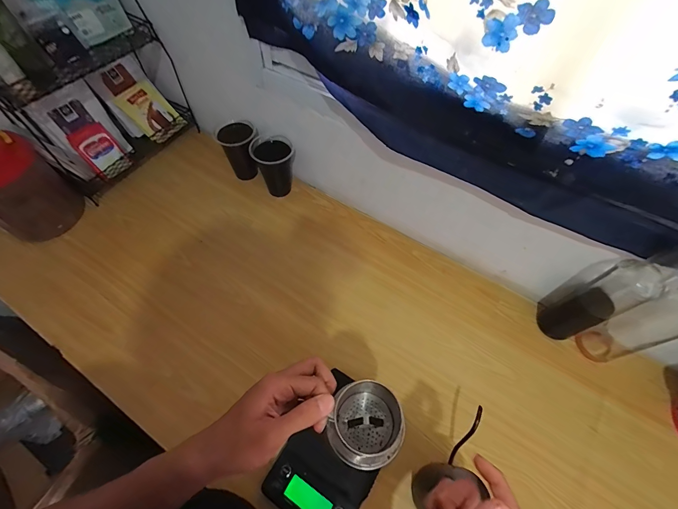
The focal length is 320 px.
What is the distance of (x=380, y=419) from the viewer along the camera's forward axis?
0.339m

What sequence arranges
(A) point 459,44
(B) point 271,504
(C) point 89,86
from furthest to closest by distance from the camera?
(C) point 89,86, (B) point 271,504, (A) point 459,44

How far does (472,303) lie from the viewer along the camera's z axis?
60.6cm

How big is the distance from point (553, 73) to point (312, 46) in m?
0.290

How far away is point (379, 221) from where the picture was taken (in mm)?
693

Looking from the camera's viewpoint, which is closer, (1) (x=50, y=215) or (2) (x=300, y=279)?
(2) (x=300, y=279)

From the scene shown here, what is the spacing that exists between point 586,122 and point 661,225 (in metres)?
0.168

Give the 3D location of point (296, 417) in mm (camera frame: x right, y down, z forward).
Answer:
(-38, 149, 293)

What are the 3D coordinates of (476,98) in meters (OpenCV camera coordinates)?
(0.177, -0.201, 0.413)

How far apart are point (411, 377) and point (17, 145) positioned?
31.20 inches

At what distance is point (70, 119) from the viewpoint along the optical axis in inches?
25.65

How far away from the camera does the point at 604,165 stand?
16.05 inches

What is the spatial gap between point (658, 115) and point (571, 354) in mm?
417

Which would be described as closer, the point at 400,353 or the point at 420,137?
the point at 420,137

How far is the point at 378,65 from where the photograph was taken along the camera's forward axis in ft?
1.429

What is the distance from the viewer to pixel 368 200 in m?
0.668

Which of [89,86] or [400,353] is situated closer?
[400,353]

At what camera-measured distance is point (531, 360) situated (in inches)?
22.27

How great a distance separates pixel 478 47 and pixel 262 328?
514mm

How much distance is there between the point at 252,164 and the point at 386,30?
42.0 centimetres

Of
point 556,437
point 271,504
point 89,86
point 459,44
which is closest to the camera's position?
point 459,44

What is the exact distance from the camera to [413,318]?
0.587 m

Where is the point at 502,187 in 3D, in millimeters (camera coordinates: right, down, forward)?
(240, -98, 473)
